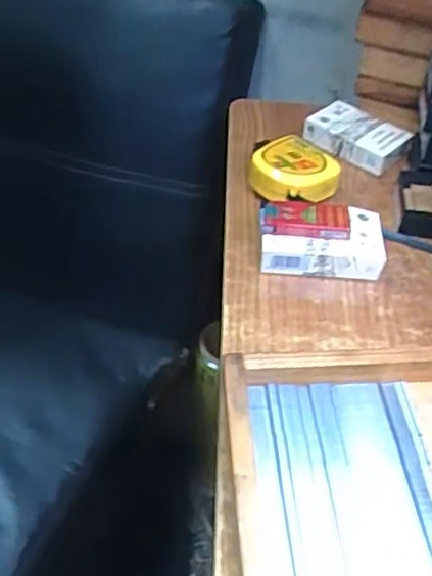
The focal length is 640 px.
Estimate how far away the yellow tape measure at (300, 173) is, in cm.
53.4
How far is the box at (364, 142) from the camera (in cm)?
59.5
